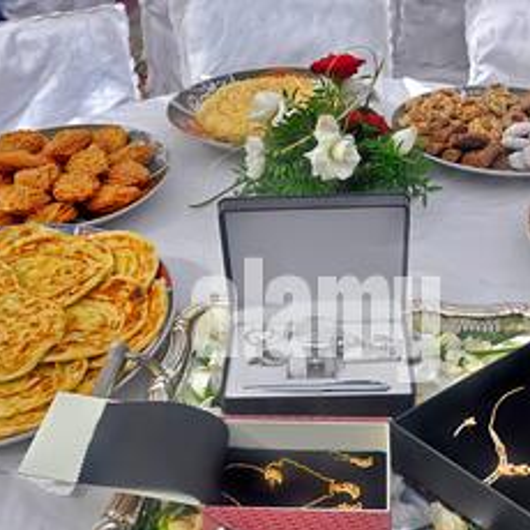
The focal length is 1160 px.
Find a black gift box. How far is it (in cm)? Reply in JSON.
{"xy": [314, 305], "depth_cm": 106.4}
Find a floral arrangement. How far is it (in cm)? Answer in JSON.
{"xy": [330, 141], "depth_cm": 108.0}
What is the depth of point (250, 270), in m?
1.040
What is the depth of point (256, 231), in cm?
101.5
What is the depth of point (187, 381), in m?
1.009
